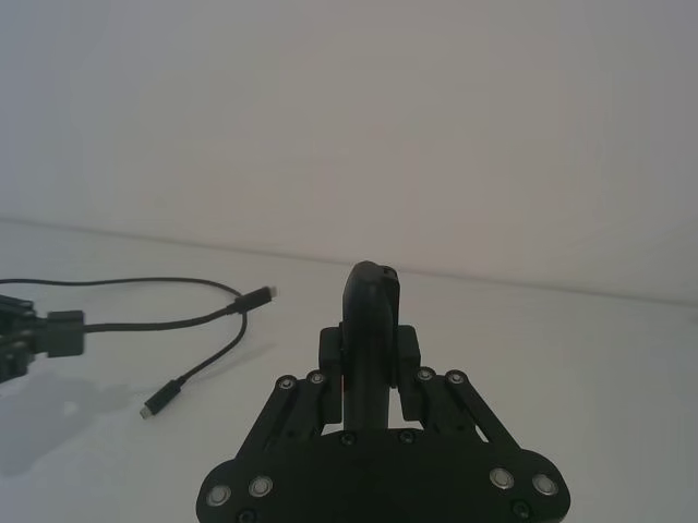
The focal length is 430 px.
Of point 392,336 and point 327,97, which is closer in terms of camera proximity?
point 392,336

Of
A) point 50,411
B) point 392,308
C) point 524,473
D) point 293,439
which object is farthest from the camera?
point 50,411

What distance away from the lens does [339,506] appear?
0.302ft

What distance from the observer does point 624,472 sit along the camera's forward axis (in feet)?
0.846

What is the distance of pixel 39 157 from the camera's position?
0.564 m

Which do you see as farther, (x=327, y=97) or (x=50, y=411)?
(x=327, y=97)

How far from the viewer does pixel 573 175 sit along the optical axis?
429mm

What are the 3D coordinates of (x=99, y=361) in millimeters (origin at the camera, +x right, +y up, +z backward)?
(-208, -83, -351)

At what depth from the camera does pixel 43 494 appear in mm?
249

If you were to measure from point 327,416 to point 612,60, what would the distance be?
397 millimetres

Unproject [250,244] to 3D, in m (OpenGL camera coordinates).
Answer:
(-0.131, 0.022, -0.556)

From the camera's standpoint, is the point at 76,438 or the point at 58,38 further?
the point at 58,38

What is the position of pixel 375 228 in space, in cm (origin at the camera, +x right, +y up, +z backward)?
(2.9, 4.0, -51.3)

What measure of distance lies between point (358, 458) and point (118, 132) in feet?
1.786

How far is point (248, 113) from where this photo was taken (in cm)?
47.1

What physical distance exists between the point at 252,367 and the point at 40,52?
45.6 centimetres

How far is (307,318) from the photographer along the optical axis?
407 mm

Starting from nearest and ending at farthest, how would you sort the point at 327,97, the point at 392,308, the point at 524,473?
the point at 524,473 < the point at 392,308 < the point at 327,97

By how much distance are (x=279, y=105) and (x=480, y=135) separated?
0.212 meters

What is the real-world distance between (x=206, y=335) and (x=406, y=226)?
25.2 cm

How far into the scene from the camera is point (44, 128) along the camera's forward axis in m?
0.541

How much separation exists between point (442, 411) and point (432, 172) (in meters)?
0.365

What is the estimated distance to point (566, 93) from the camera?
15.40 inches
